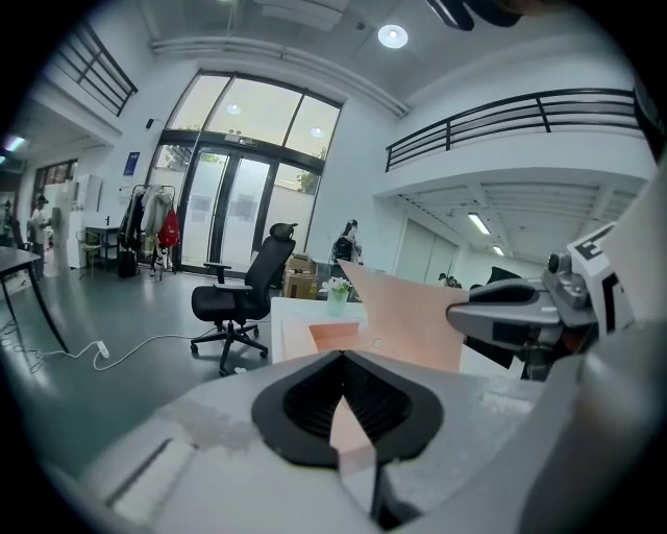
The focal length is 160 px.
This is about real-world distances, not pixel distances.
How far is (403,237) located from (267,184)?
3333mm

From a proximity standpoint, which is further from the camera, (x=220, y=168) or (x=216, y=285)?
(x=220, y=168)

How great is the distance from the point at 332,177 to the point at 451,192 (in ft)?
7.505

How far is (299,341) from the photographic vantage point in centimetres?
30.1

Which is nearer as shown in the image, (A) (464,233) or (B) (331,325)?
(B) (331,325)

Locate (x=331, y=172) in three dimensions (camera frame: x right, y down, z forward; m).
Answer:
(-0.110, -1.927, 2.777)

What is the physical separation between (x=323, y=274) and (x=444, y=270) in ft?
14.899

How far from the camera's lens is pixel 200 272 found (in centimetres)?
239.0

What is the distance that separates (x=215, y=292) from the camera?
1035 mm

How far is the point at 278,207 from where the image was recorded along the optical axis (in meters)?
2.768

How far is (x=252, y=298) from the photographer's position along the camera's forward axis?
3.801ft

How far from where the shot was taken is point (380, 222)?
341.9cm

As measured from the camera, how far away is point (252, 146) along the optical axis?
2223 millimetres

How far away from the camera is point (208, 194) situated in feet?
7.182

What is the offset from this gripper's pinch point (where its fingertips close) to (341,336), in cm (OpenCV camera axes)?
(0.2, 12.7, 30.4)

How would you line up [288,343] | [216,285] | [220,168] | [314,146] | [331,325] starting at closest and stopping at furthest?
[288,343], [331,325], [216,285], [220,168], [314,146]

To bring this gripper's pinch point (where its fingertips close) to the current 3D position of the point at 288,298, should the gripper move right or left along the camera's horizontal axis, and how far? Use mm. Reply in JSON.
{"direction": "left", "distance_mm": 220}

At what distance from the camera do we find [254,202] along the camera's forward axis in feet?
8.462

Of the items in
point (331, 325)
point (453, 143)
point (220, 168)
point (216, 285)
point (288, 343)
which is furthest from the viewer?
point (220, 168)

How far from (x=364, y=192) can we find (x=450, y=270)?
449.7 centimetres

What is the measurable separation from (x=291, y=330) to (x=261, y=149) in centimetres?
334.1

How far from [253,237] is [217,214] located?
0.806 metres

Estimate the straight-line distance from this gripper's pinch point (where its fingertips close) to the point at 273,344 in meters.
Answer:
0.315

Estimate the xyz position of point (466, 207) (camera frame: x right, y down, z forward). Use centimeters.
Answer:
(274.1, -136.7, 265.9)

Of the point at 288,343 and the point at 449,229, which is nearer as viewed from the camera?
the point at 288,343

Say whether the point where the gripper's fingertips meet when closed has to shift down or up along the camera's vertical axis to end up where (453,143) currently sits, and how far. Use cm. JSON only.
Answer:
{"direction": "up", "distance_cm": 200.7}

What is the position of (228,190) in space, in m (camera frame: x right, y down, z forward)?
(-1.969, -1.465, 2.331)
